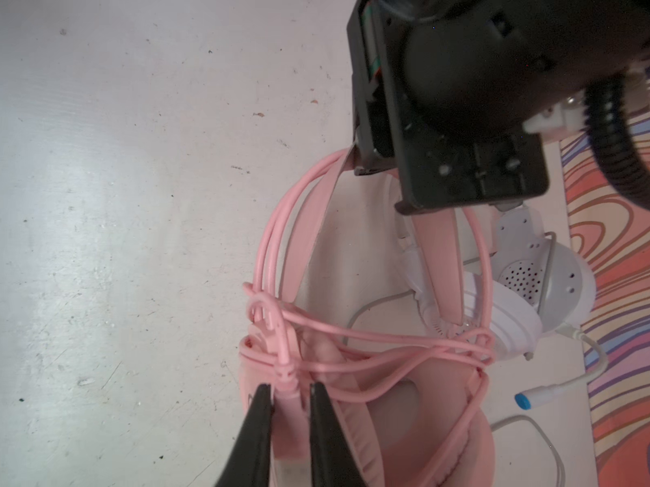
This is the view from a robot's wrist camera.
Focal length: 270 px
Input: Please report the distance between the lens and the white headphones located at 542,294. Answer in cm.
Output: Approximately 28.2 cm
Input: Is the spot at 473,82 set back farther from the camera than the spot at 344,305? (yes/no)
Output: No
Input: For this image, is the spot at 616,414 less than 31 cm away from the camera? (yes/no)
Output: No
Input: Give me the depth of the spot at 56,274. Answer in cm.
Output: Approximately 18.0 cm
Input: Is the spot at 193,441 more than 10 cm from where the picture was taken? (yes/no)
Output: Yes
Input: Now find how far the spot at 66,360 is from the white headphones located at 542,294. Answer in cm.
Output: Approximately 40.4 cm
